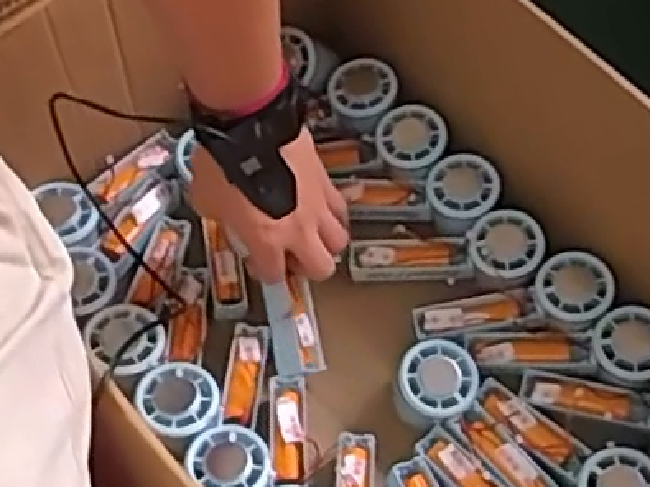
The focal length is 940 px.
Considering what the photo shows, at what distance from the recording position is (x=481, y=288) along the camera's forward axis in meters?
0.729

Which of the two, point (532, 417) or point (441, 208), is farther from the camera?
point (441, 208)

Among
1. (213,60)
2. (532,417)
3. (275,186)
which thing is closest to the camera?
(213,60)

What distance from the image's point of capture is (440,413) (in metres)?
0.663

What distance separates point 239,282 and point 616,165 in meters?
0.297

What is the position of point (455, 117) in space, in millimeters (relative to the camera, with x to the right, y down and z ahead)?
(105, -101, 756)

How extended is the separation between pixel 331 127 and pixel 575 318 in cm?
25.8

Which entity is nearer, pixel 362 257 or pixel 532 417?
pixel 532 417

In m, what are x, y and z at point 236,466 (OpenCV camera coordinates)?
(-0.060, 0.151, 0.630)

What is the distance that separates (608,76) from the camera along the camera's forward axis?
0.621 meters

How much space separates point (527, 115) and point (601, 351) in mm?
184

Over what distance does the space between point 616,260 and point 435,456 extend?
0.198 metres

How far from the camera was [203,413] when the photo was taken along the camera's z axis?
25.53 inches

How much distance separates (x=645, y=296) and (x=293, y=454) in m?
0.283

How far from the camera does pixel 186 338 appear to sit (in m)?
0.703

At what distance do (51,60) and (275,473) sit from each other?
31.9 cm

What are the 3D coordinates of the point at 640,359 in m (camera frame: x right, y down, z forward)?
(0.234, 0.086, 0.681)

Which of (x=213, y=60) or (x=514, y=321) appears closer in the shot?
(x=213, y=60)

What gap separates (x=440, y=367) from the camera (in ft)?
2.217

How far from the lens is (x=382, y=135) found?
2.535 ft

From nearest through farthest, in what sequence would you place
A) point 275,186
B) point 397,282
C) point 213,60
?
point 213,60 → point 275,186 → point 397,282

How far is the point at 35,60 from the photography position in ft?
2.114

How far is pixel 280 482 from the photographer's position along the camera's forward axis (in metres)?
0.638
